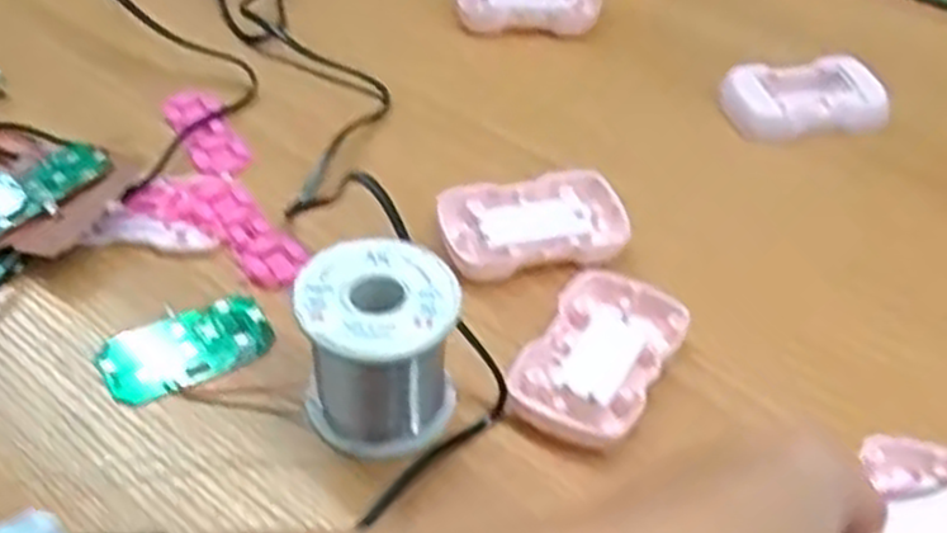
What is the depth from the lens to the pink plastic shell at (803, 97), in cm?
54.1
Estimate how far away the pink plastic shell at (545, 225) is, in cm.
47.2
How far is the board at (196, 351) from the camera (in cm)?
42.4
